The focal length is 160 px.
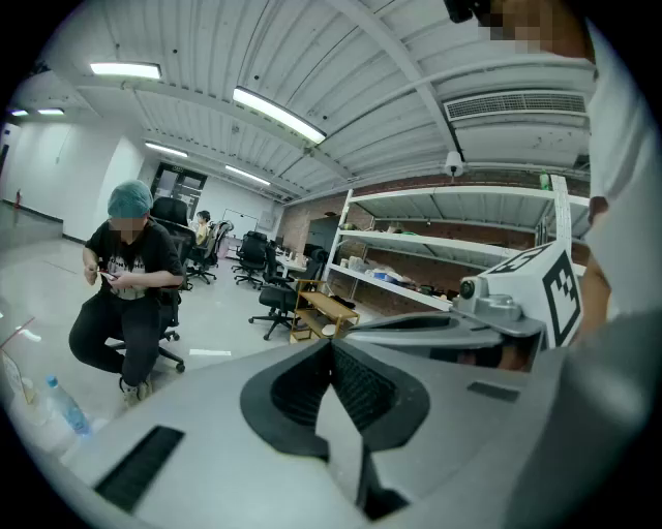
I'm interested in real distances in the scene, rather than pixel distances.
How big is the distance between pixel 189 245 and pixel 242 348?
107.7 cm

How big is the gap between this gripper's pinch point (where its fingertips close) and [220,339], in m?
1.798

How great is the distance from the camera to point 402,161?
2125 millimetres

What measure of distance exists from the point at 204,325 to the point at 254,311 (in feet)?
2.758

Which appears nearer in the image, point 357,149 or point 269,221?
point 357,149

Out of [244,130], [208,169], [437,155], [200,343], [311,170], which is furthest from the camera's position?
[208,169]

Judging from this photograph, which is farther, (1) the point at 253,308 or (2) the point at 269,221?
(2) the point at 269,221

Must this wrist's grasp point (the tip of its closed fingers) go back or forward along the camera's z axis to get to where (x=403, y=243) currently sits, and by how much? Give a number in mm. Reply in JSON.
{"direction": "forward", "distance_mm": 1225}

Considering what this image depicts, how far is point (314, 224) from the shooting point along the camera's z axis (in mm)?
2807

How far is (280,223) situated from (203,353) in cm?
517.8

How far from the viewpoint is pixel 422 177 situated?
71.31 inches

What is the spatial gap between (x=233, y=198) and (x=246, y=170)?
1329mm

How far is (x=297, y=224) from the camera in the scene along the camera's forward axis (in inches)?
178.67

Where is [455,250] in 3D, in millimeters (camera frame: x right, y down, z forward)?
(1013, -105, 1051)

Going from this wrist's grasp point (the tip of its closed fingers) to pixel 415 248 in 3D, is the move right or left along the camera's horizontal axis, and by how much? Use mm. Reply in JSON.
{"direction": "right", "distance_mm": 845}

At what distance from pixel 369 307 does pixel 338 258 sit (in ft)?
2.614

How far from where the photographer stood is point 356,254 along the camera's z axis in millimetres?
2455

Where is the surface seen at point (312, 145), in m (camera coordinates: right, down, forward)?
(-0.265, -1.960, 2.215)

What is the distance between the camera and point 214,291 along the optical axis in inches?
91.06

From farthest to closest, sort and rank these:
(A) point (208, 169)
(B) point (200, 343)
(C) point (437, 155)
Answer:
1. (A) point (208, 169)
2. (C) point (437, 155)
3. (B) point (200, 343)

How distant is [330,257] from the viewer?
1909 millimetres

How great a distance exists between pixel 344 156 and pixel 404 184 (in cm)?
122.2

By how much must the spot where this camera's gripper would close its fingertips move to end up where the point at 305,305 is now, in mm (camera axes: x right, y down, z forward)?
(-294, 461, 1763)

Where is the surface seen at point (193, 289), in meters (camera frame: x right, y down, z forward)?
(-2.192, 0.427, 2.063)

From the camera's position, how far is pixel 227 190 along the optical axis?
421.8 centimetres

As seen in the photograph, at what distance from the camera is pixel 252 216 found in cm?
486.5

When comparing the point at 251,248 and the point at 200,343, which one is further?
the point at 251,248
